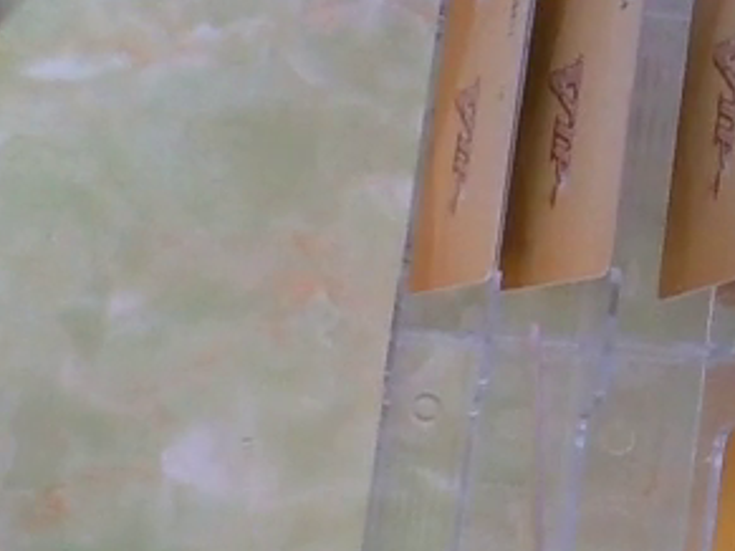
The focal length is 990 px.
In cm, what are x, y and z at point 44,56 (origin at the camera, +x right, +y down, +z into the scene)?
(-8.9, -6.0, 30.0)

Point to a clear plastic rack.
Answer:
(428, 521)

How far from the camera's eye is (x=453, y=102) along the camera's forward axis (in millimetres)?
256

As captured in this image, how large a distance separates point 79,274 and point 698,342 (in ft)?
0.557

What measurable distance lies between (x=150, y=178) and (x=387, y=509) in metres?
0.113

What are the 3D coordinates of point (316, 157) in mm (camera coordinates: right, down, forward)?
(-13, -31, 278)

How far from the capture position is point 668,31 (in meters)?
0.255

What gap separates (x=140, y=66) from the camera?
0.293 meters

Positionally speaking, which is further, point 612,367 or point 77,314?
point 77,314

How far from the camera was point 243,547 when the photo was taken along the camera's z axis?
10.43 inches

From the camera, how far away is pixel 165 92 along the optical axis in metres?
0.291

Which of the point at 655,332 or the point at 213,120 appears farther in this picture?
the point at 213,120

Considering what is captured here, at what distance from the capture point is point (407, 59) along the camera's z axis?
0.277 m

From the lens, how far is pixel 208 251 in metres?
0.280

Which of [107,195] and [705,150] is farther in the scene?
[107,195]

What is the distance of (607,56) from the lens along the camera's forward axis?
7.99 inches

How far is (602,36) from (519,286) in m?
0.057
